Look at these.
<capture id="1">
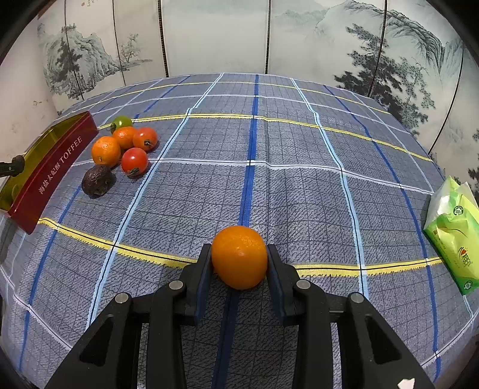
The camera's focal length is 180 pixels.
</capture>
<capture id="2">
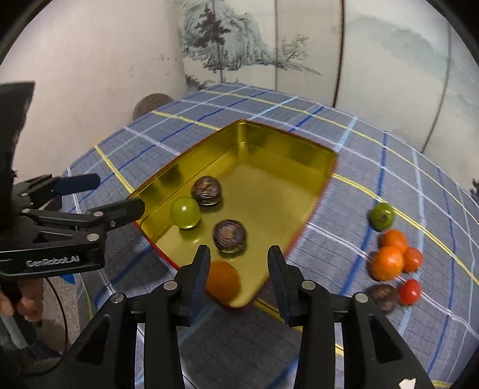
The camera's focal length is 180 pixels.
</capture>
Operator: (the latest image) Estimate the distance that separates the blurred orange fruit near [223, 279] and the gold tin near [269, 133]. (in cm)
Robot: 22.6 cm.
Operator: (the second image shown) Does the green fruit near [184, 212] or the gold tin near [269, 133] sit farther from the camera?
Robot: The gold tin.
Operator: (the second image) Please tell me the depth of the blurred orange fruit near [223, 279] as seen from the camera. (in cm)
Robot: 17.5 cm.
